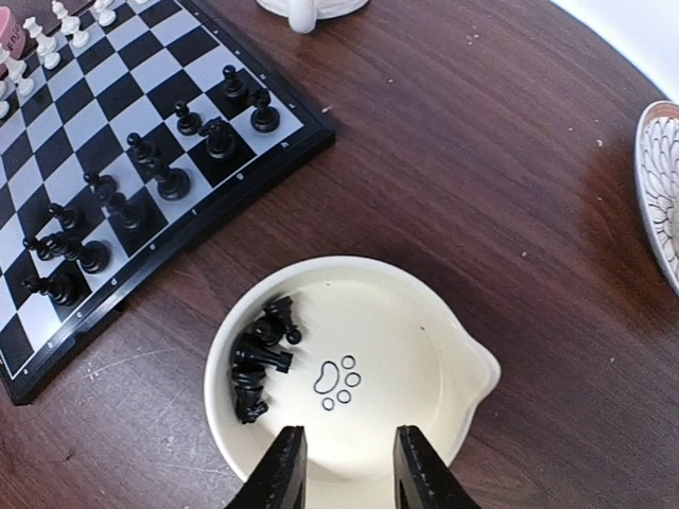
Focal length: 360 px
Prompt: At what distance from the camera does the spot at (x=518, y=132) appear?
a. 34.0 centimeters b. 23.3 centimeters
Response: b.

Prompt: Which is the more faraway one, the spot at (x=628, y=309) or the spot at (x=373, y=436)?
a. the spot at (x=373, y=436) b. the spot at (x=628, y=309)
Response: b.

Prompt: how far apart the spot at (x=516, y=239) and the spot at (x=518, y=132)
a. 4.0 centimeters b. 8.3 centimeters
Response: b.

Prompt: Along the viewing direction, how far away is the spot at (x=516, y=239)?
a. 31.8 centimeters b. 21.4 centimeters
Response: b.

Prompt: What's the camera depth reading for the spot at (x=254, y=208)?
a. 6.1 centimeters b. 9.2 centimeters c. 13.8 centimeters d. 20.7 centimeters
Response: d.

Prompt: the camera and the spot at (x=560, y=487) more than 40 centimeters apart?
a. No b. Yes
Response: a.

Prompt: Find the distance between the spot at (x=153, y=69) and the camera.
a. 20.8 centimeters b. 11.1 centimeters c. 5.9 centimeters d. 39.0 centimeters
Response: a.

